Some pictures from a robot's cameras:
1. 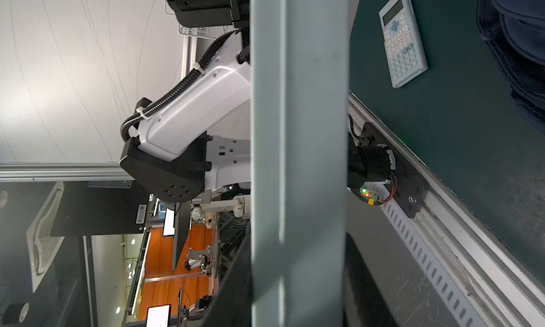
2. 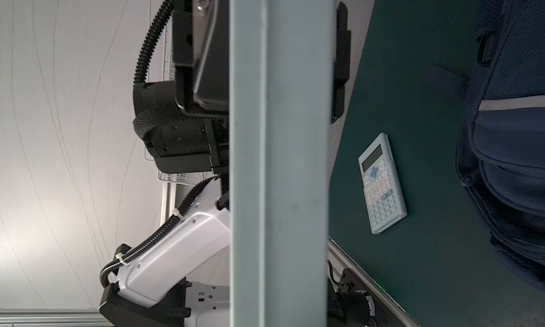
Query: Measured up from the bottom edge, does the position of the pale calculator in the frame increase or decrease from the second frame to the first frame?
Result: Increase.
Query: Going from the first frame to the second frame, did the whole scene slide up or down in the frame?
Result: Down.
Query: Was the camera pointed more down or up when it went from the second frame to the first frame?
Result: Down.
